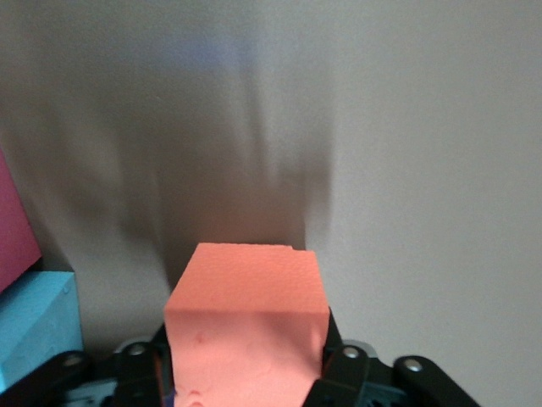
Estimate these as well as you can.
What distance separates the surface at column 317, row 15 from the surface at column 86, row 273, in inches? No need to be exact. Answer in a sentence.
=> As the crow flies, the surface at column 317, row 15 to the surface at column 86, row 273 is 6 inches.
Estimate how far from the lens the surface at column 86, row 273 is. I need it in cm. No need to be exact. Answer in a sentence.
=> From where the picture was taken, the surface at column 86, row 273 is about 17 centimeters away.
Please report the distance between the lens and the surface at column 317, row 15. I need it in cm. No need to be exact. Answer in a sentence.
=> The surface at column 317, row 15 has a depth from the camera of 14 centimeters.
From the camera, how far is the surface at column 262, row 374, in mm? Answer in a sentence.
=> The estimated depth of the surface at column 262, row 374 from the camera is 121 millimeters.
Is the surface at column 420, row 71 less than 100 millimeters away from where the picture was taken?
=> No
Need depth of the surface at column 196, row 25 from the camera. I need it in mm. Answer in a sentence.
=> From the lens, the surface at column 196, row 25 is about 134 millimeters away.
